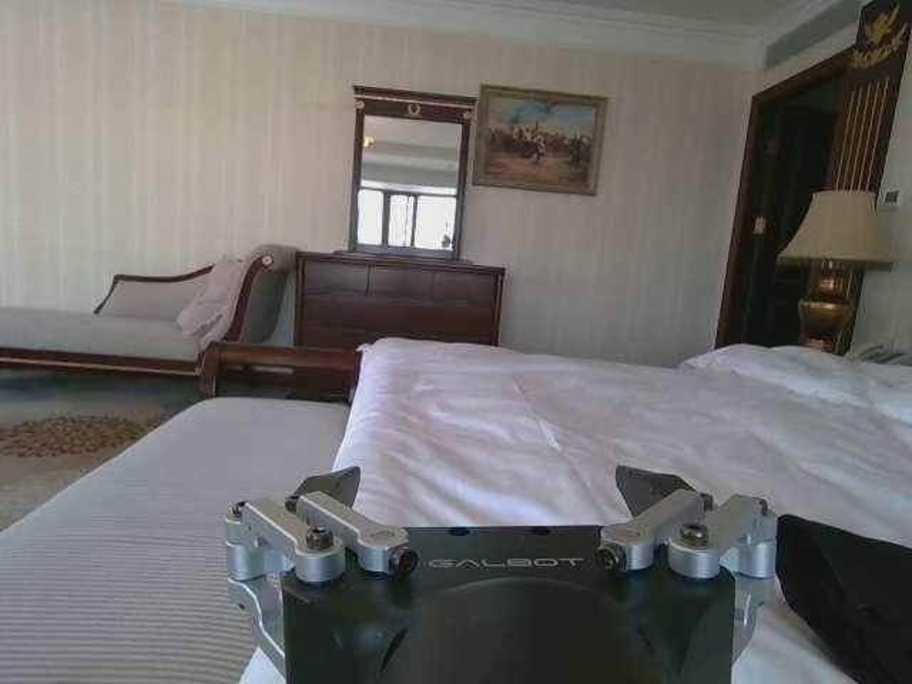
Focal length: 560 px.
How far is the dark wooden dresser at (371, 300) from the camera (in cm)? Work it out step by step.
Physical size ≈ 113.1 cm
Edges: (297, 300), (500, 300)
Apparent size = 500 - 297 = 203 px
Distance from the camera = focal length * physical size / apparent size = 560 * 113.1 / 203 = 312.0 cm
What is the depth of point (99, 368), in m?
2.83
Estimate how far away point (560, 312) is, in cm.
370.3
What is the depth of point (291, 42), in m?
3.33
